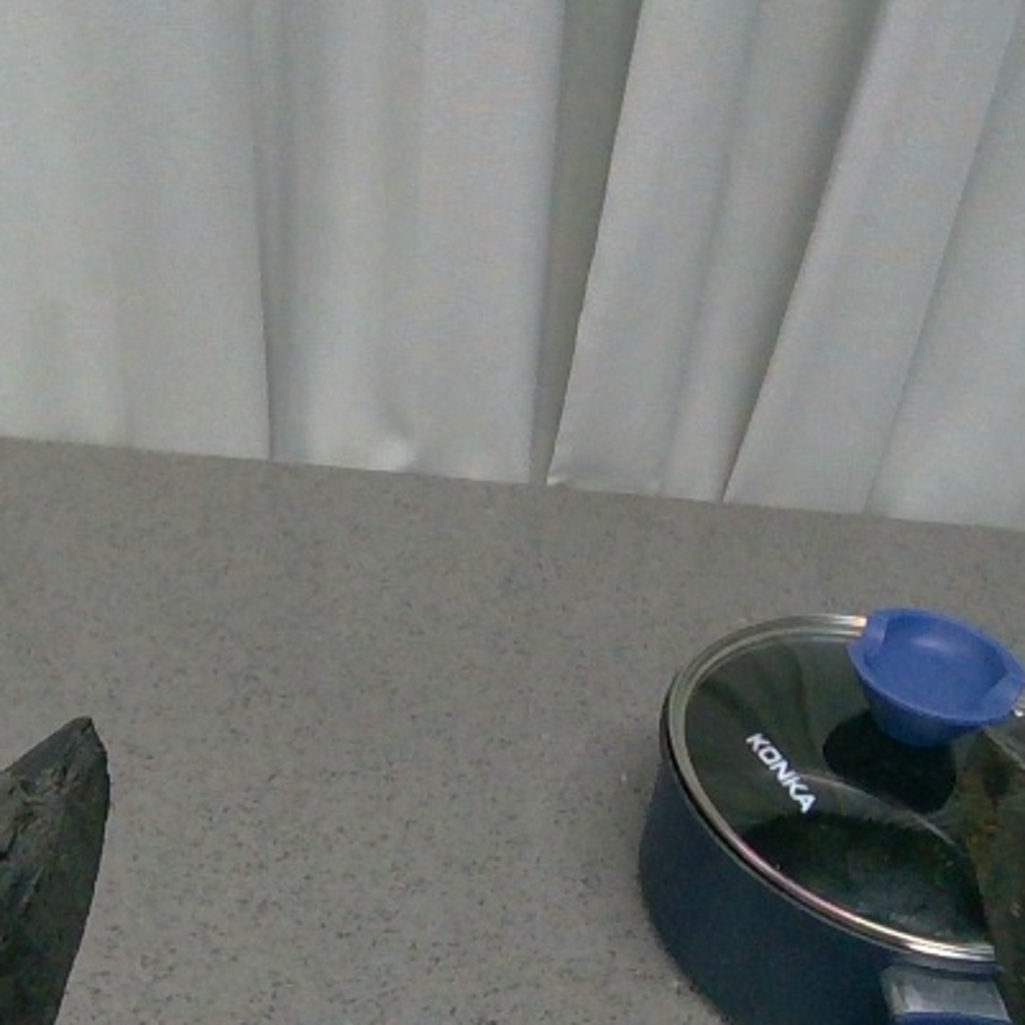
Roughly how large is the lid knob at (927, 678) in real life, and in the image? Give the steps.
Physical size: about 5.2 cm
Opposite edges: (862, 635), (994, 723)
Size in the image = sqrt((994 - 862)^2 + (723 - 635)^2) = 159 px
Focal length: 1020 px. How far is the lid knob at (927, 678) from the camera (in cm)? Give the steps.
Distance = focal length * physical size / size in the image = 1020 * 5.2 / 159 = 33.4 cm
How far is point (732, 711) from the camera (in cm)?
39.8
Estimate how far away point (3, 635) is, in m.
0.547
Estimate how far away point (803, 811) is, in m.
0.355
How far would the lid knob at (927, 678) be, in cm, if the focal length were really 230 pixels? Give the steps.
Distance = focal length * physical size / size in the image = 230 * 5.2 / 159 = 7.5 cm
